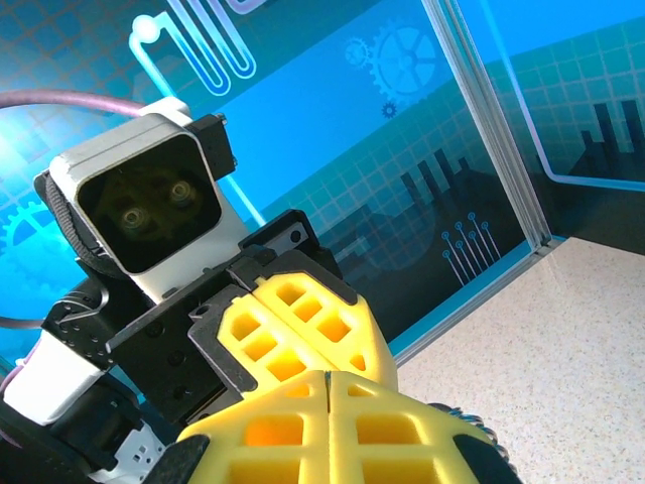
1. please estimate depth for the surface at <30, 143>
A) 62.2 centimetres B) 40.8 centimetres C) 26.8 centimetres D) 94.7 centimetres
A)
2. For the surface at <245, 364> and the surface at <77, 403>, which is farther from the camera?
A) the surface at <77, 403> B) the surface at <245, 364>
A)
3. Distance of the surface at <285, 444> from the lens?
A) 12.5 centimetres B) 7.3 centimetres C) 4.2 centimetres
B)
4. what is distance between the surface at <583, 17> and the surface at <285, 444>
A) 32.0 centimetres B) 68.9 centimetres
B)
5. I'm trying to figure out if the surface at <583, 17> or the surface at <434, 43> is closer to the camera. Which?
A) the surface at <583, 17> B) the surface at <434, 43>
A)
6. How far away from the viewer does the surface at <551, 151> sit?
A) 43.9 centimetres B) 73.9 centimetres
B)
